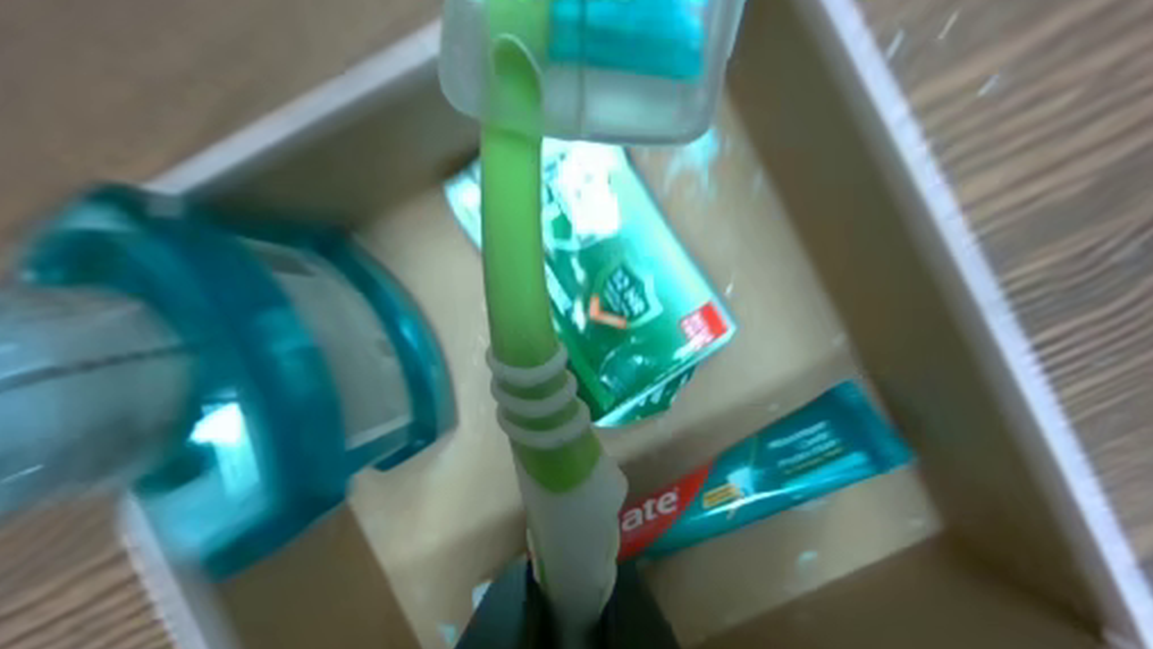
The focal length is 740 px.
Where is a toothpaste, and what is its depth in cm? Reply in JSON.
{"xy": [831, 443], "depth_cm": 22.8}
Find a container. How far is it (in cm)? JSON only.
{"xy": [929, 611], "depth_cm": 20.9}
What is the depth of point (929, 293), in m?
0.17
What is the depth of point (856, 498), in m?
0.25
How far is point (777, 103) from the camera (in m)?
0.20
